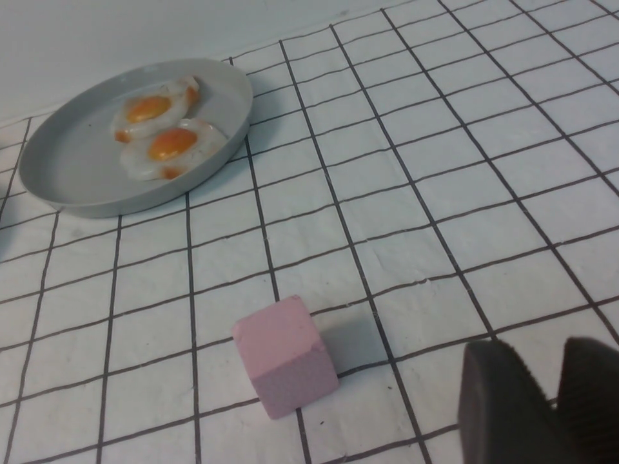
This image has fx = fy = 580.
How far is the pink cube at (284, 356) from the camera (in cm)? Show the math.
Actual size ≈ 4.7 cm
Endpoints: (262, 309), (306, 403)
Size in pixels = √((306 - 262)² + (403 - 309)²) = 104 px
Distance = focal length × actual size / size in pixels = 580 × 4.7 / 104 = 26.2 cm
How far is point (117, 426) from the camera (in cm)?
28.3
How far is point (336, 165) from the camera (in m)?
0.385
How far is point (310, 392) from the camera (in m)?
0.260
